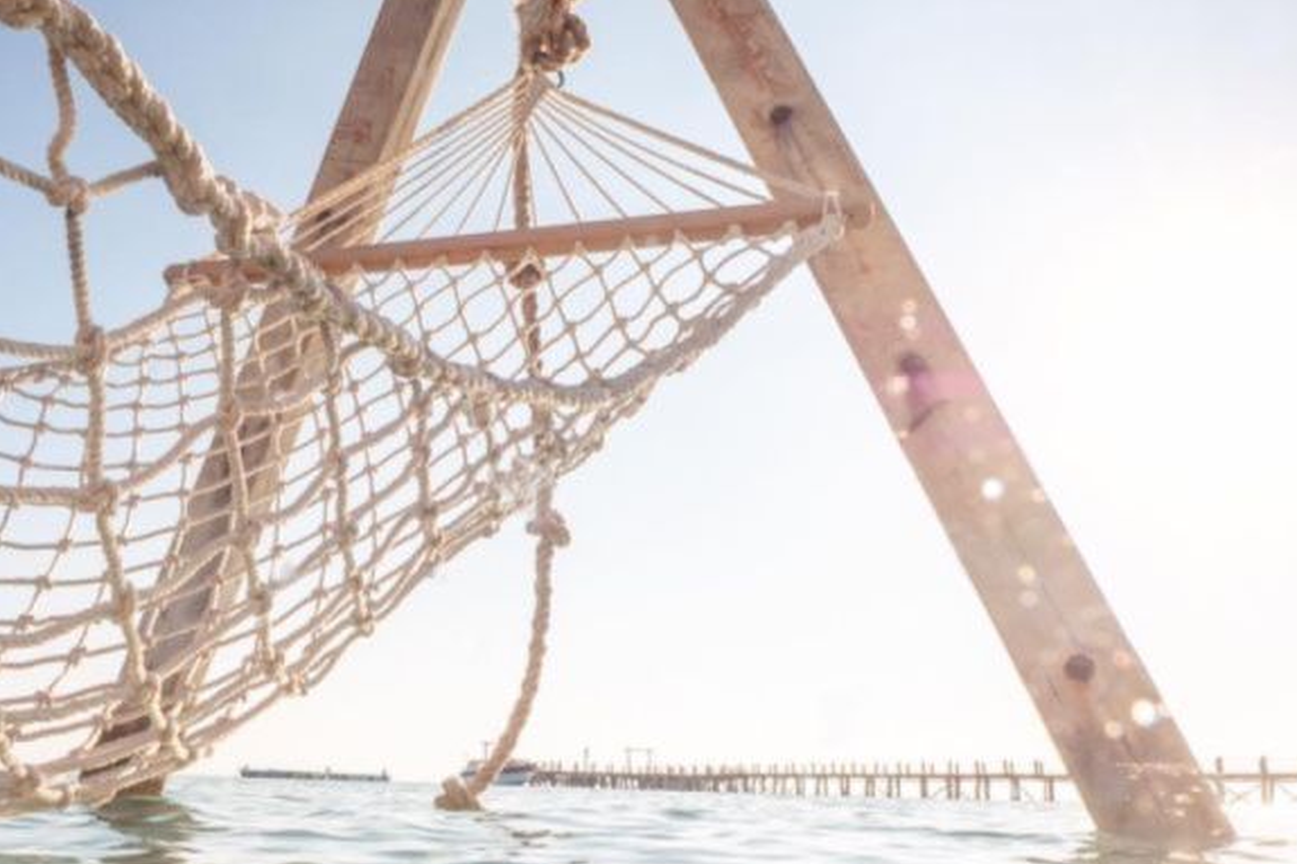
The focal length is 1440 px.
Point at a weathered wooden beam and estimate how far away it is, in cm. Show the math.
Location: (537, 240)
Edge pixels: (165, 280), (849, 219)
Span in the image = √((849 - 165)² + (280 - 219)²) = 687 px
True span ≈ 90.9 cm
Depth = focal length · true span / span in the image = 1440 · 90.9 / 687 = 190.5 cm
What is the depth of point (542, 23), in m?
2.283
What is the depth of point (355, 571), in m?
1.341
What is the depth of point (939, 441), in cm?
198.5
